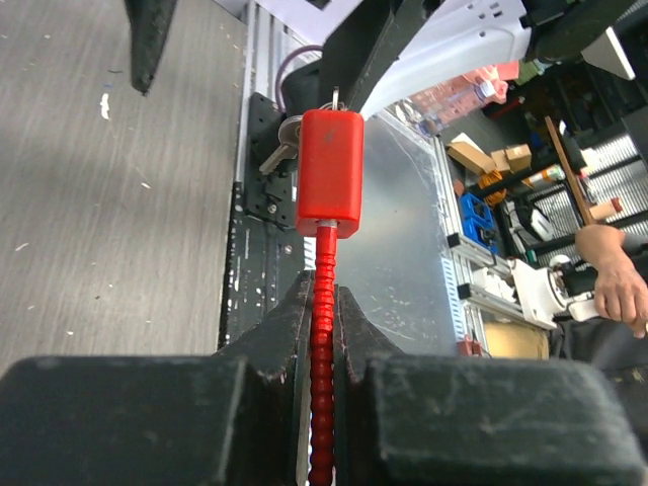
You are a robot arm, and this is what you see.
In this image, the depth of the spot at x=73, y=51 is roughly forty centimetres.
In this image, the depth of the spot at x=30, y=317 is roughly twenty-nine centimetres.
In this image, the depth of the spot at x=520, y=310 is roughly ninety-three centimetres.
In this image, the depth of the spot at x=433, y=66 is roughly forty centimetres.
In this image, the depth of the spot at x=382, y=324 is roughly fifty-eight centimetres.
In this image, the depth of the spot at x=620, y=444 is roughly three centimetres.
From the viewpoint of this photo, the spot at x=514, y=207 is three hundred ninety-nine centimetres away.
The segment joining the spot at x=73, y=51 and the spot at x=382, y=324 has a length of fifty centimetres.
